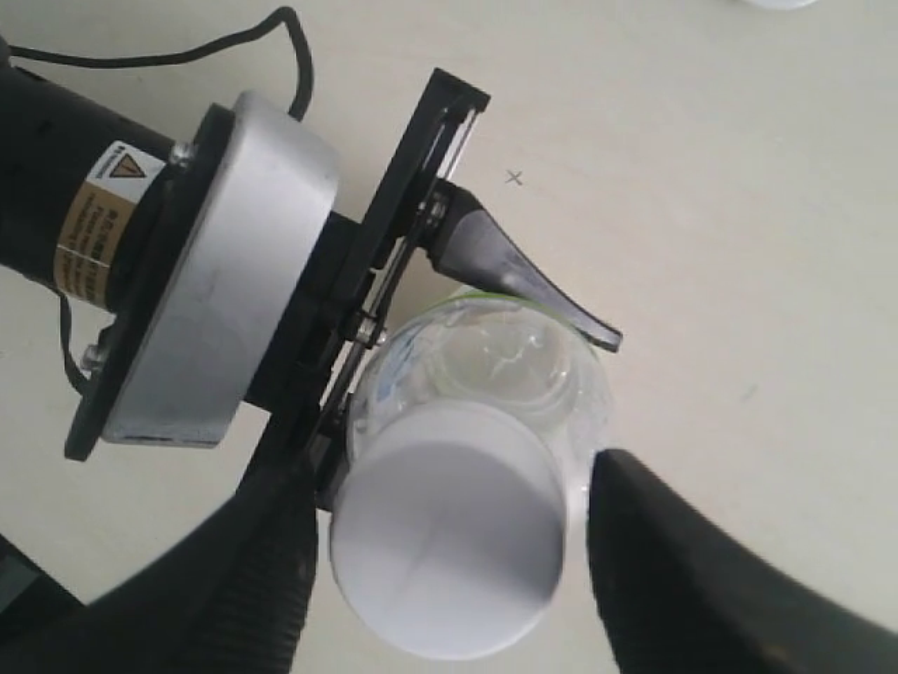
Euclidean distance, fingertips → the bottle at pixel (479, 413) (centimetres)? 1.6
